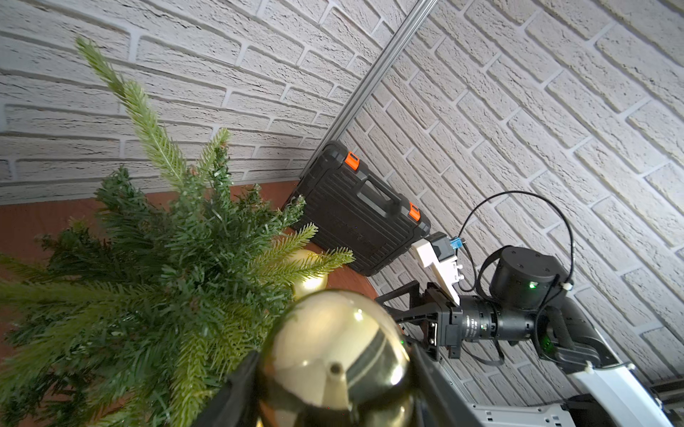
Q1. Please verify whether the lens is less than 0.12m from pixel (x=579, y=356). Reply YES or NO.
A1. NO

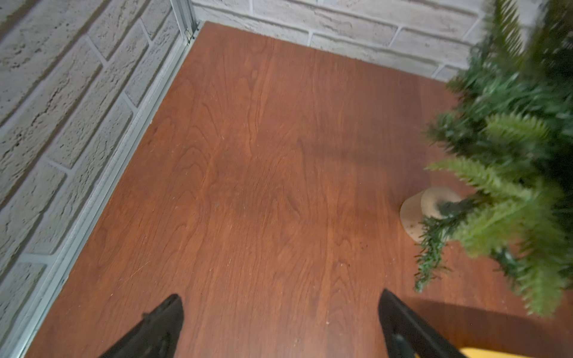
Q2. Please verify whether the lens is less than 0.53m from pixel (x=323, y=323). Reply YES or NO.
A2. YES

